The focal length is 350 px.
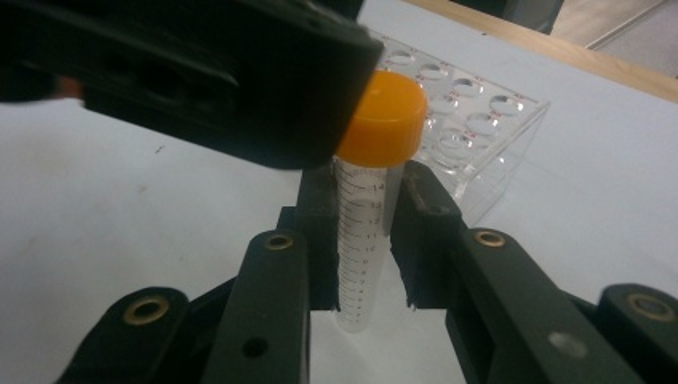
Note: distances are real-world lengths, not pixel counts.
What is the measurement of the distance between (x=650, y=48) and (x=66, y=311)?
260.8 cm

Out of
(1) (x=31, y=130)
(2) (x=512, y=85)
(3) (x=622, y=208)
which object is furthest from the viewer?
(2) (x=512, y=85)

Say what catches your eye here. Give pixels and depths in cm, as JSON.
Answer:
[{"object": "tube", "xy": [362, 232], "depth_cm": 8.3}]

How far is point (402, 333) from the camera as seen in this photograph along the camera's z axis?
175mm

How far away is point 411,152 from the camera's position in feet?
0.21

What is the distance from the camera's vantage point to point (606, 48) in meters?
1.85

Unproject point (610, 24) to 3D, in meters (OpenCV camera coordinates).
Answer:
(1.620, -0.997, 2.061)

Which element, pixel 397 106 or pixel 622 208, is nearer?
pixel 397 106

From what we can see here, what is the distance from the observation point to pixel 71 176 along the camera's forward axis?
246 mm

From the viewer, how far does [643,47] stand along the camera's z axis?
186.7 centimetres

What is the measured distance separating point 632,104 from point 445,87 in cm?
22.8

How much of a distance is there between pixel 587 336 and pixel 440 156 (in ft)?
0.39

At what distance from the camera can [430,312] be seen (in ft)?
0.60

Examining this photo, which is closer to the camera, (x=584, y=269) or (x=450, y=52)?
(x=584, y=269)

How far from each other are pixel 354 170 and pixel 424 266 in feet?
0.09

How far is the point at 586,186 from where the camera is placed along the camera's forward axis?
241 mm

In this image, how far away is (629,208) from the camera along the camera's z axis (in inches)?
8.95

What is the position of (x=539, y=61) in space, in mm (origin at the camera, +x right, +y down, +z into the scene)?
(207, -134, 356)
